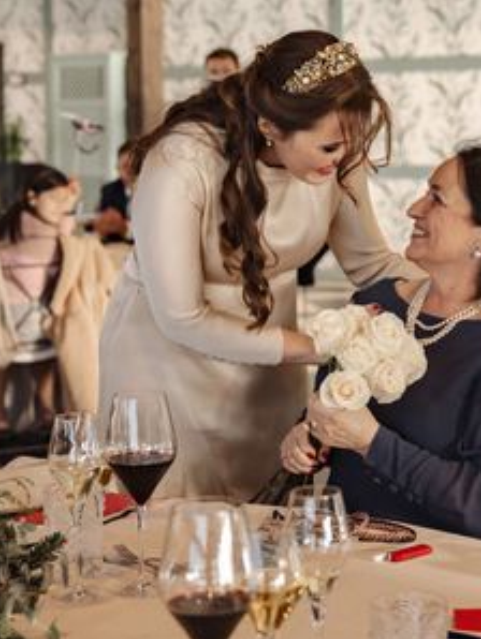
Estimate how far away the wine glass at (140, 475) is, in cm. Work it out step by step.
Edges: (130, 392), (145, 590)
Physical span ≈ 25.8 cm
Span in the image = √((145 - 130)² + (590 - 392)²) = 199 px
Focal length ≈ 1470 px
Distance from the camera = focal length × physical span / span in the image = 1470 × 25.8 / 199 = 190.6 cm
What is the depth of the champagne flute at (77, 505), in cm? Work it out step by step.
Edges: (67, 414), (88, 596)
Physical span ≈ 23.5 cm
Span in the image = √((88 - 67)² + (596 - 414)²) = 183 px
Distance from the camera = focal length × physical span / span in the image = 1470 × 23.5 / 183 = 188.8 cm
